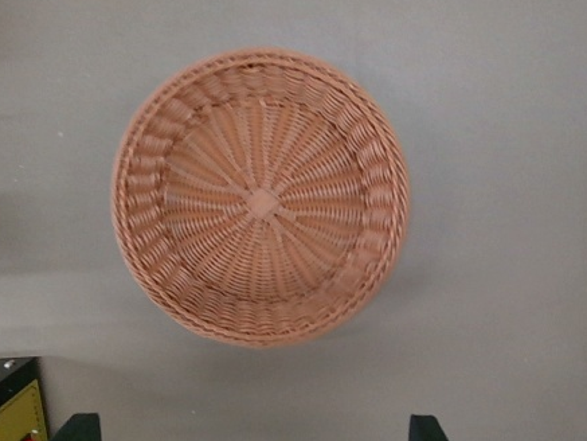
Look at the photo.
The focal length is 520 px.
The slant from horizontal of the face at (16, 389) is 87°.
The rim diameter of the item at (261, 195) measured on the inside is 27.5 cm.
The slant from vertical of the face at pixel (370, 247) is 39°.
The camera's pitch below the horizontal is 84°.
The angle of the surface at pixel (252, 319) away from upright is 32°.
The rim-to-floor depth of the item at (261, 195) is 4.6 cm.
